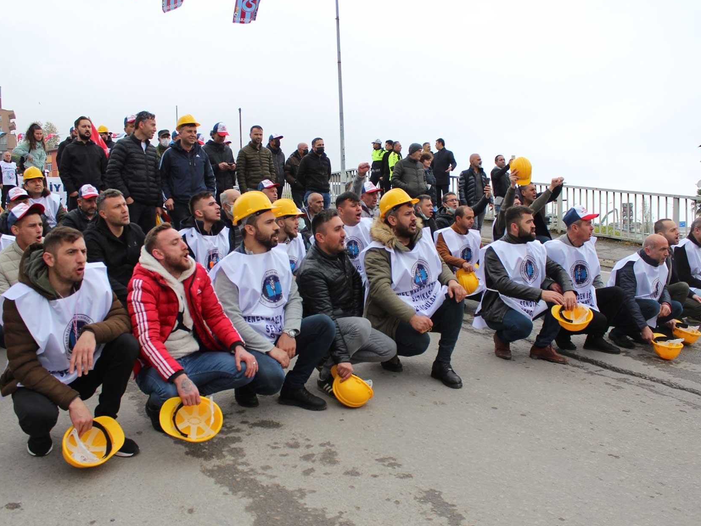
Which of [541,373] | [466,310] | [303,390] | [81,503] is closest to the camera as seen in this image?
[81,503]

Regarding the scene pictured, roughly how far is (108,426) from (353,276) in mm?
2247

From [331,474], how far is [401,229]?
7.76ft

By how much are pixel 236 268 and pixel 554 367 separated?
10.2ft

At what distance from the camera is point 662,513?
126 inches

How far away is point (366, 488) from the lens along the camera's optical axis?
337 cm

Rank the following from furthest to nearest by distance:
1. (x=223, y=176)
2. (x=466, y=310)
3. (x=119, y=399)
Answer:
(x=223, y=176)
(x=466, y=310)
(x=119, y=399)

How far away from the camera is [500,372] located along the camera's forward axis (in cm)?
565

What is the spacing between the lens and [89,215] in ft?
21.7

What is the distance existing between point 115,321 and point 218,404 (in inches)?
47.0

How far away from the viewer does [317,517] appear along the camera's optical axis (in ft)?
10.0

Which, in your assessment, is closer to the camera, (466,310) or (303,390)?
(303,390)

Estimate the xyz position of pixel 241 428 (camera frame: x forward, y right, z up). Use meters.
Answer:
(4.22, -0.71, -1.08)

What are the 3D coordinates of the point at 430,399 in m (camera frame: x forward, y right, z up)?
(4.85, 0.60, -1.02)

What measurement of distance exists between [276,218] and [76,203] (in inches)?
206

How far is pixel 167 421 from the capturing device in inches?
143

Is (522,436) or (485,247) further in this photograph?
(485,247)

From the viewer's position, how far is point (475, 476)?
3.53 m

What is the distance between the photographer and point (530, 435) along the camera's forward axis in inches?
164

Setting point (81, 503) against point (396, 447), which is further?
point (396, 447)

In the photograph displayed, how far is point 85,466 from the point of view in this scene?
11.2ft

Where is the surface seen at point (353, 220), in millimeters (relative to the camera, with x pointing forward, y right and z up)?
(6797, 33, 446)

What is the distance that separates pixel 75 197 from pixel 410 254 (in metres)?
5.72
